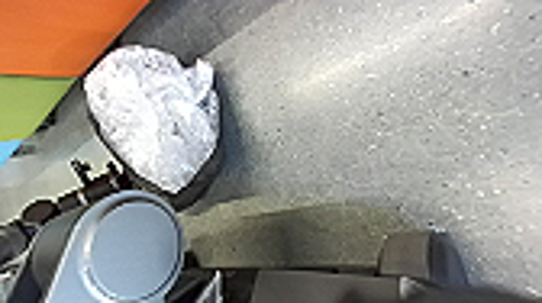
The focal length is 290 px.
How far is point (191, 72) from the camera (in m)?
0.574
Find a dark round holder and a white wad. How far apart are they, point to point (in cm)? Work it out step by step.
Dark round holder: pixel (198, 188), depth ≈ 59.0 cm
White wad: pixel (153, 120), depth ≈ 50.8 cm
Gap in the image plane ≈ 14.1 cm
Depth gap = 59.0 - 50.8 = 8.2 cm
Distance = sqrt(gap in the image plane^2 + depth gap^2) = sqrt(14.1^2 + 8.2^2) = 16.3 cm
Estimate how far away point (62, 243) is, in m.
0.270
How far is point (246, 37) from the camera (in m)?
0.567
